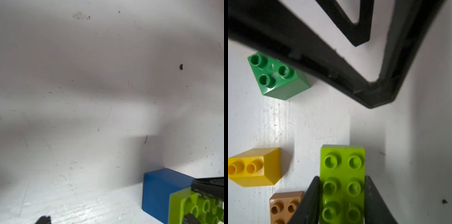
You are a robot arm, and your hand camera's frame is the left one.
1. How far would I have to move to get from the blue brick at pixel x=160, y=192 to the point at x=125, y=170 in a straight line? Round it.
3 centimetres.
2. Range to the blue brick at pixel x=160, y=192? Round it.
16 centimetres.
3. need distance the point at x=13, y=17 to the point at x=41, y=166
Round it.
8 centimetres.
